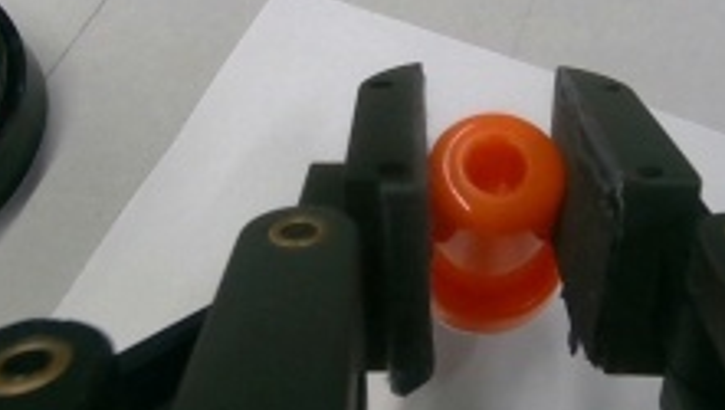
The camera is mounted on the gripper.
Quick one: the small orange stamp at 493,214 nearer the lens than point 185,50? True or false?
true

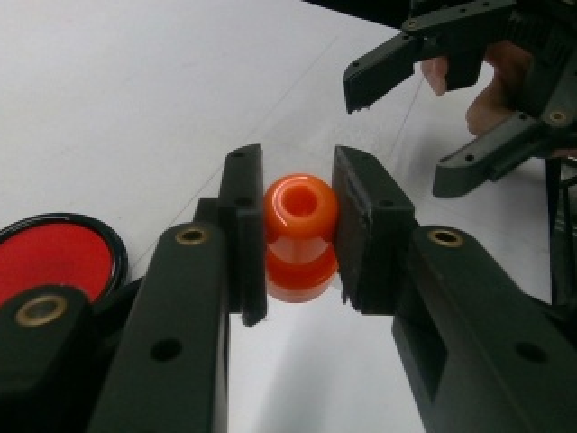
Quick one: point 576,266 nearer the lens than point 383,237? True or false?
false

